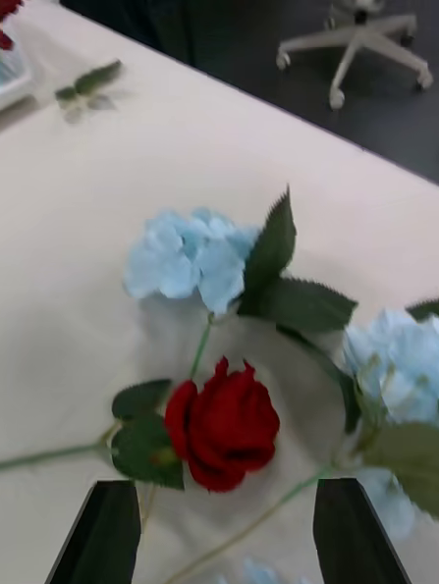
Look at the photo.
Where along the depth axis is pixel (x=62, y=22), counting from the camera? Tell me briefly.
74.1 cm or so.

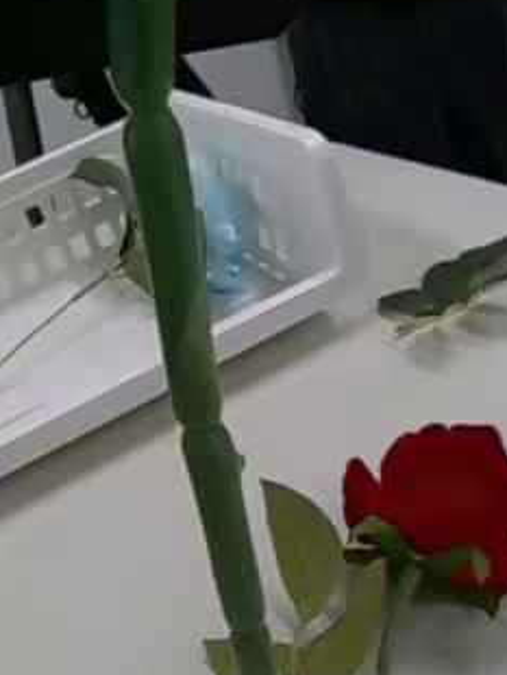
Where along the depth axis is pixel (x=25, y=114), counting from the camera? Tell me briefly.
111.9 cm or so.

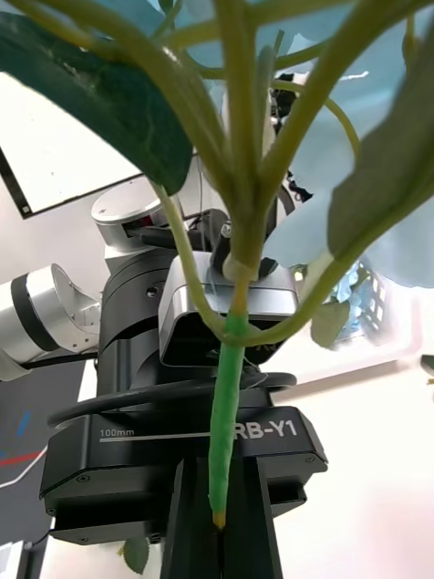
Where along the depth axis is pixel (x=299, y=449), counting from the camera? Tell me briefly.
14.7 cm or so.

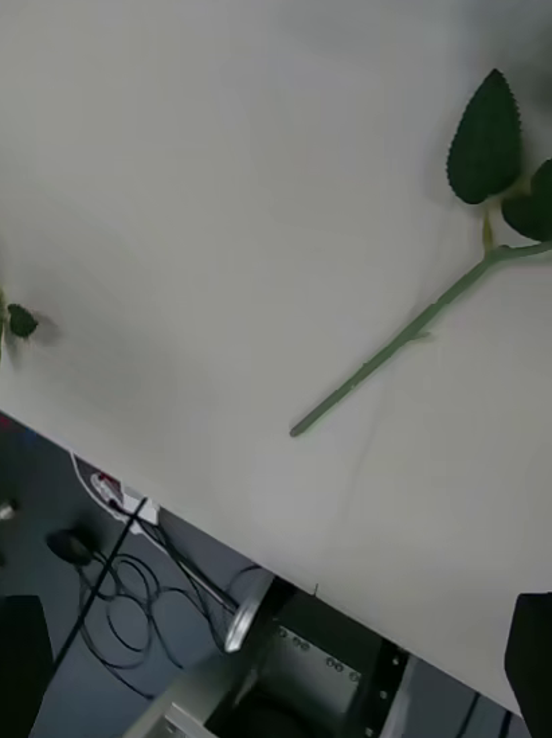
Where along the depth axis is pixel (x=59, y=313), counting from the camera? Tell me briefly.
41.6 cm or so.

